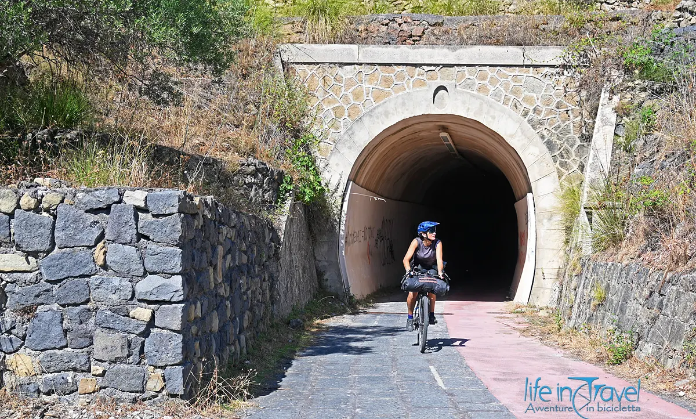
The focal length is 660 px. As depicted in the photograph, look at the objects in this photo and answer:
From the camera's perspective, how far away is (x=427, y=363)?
7.34 metres

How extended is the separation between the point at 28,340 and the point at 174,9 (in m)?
4.02

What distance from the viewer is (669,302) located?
6617mm

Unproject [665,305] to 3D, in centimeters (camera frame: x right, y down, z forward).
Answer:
(321, 97, 668)

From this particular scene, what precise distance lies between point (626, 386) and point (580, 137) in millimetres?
6873

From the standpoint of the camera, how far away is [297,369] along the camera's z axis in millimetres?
6969

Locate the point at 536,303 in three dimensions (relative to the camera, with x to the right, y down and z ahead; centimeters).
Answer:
(347, 173, 1212)

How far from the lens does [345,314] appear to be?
1163 centimetres

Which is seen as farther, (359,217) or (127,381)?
(359,217)

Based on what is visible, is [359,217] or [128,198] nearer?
[128,198]

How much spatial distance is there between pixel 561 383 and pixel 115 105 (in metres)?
7.29

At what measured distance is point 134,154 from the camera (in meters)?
7.70

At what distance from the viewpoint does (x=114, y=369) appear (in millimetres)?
5020

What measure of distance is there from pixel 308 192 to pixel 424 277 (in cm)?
431

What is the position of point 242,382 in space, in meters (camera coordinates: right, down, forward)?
(-0.93, 1.52, 5.81)

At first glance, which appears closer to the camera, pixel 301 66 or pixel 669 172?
pixel 669 172

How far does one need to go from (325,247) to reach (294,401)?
7.10 meters

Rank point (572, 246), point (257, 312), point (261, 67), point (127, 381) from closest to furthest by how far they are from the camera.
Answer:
point (127, 381) < point (257, 312) < point (572, 246) < point (261, 67)

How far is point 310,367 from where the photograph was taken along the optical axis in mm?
7070

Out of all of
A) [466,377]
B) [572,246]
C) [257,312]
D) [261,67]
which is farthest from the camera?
[261,67]

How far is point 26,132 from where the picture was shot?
7.34m

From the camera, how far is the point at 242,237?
23.7ft

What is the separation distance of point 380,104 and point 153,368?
8.61 meters
